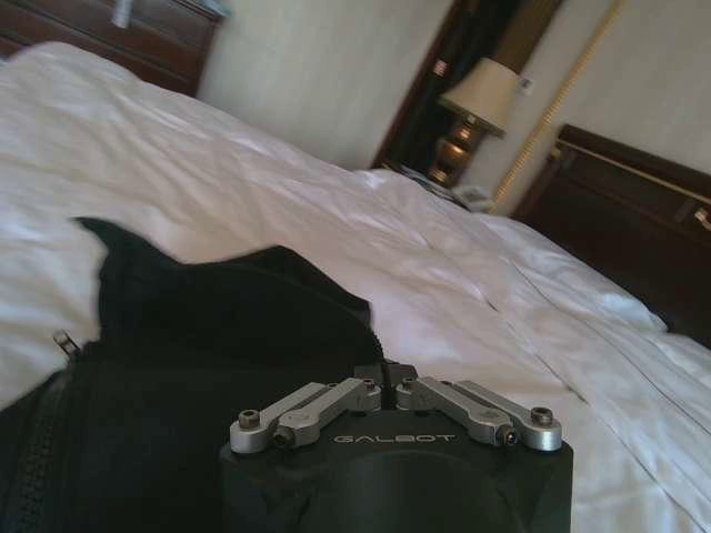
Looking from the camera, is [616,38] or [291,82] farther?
[291,82]

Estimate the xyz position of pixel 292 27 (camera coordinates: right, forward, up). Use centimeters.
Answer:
(-46.9, 312.8, 176.2)

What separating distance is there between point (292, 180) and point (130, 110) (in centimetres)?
41.0

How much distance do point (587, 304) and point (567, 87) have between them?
166.8 centimetres

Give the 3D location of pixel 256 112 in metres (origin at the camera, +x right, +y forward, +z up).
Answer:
(-0.781, 3.346, 1.223)

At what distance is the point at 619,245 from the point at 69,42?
2934mm

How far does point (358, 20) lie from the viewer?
10.697ft

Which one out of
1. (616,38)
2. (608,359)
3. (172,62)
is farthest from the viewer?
(172,62)

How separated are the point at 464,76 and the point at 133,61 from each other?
239.3cm

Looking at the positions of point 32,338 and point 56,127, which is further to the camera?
point 56,127

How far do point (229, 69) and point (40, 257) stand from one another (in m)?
3.111

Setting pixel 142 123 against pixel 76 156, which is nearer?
pixel 76 156

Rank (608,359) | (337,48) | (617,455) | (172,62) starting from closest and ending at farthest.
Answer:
(617,455)
(608,359)
(172,62)
(337,48)

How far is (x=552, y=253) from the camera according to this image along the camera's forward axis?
1.779 metres

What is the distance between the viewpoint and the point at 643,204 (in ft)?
5.911

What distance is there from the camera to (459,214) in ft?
5.337

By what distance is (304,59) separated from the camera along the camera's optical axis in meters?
3.270

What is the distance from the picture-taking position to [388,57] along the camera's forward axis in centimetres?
348.0

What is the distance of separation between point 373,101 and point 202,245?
3.347 meters

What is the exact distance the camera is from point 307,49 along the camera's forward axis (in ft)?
10.628

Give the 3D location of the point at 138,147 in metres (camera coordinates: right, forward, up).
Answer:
(-0.426, 0.843, 0.243)

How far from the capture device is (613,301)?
155.4 cm

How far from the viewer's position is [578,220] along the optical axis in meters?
2.038
